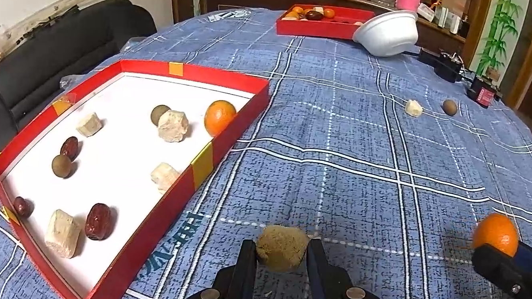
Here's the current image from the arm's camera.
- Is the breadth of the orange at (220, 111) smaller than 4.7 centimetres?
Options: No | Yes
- Yes
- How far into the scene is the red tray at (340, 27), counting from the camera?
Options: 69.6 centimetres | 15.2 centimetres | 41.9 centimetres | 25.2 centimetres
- 41.9 centimetres
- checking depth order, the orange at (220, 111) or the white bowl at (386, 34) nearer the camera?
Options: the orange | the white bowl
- the orange
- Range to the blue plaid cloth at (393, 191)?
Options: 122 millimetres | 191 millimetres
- 191 millimetres
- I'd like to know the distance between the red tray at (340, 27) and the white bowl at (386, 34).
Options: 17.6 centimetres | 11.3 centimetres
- 11.3 centimetres
